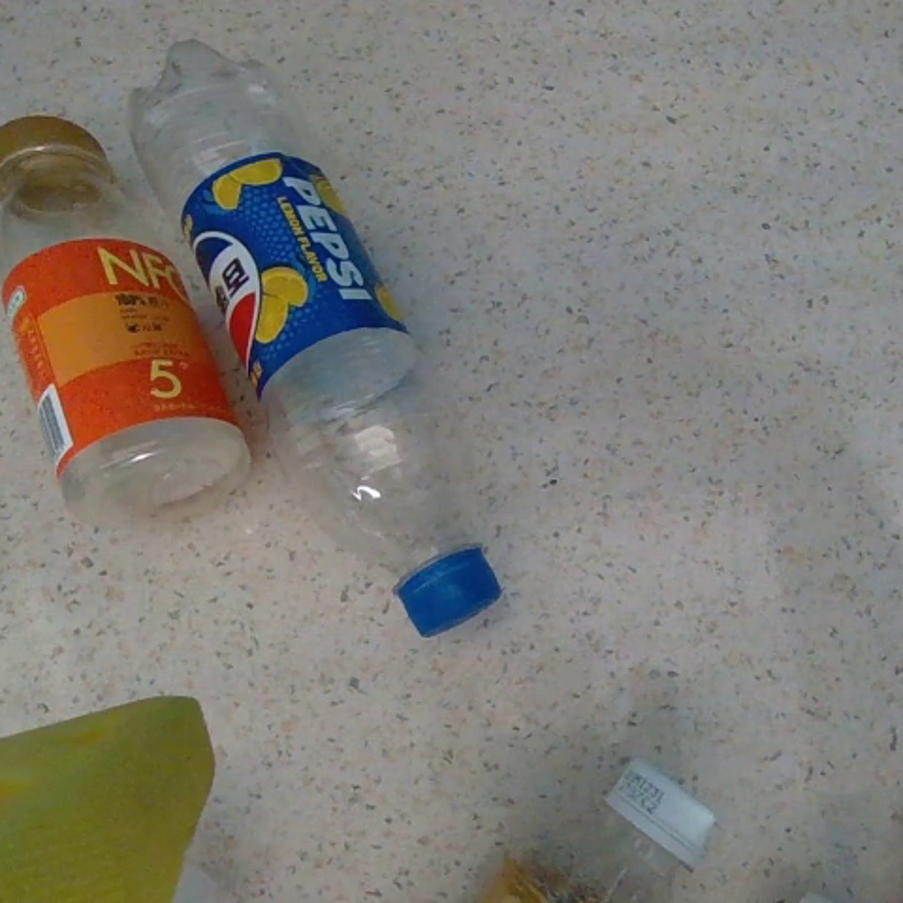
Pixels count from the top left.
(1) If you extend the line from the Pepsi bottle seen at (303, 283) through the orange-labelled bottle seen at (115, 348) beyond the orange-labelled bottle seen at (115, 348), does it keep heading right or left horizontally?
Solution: Left
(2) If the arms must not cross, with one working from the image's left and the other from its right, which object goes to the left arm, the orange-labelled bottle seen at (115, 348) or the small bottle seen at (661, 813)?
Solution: The orange-labelled bottle
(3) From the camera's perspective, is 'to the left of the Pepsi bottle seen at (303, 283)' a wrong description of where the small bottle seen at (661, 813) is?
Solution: Yes
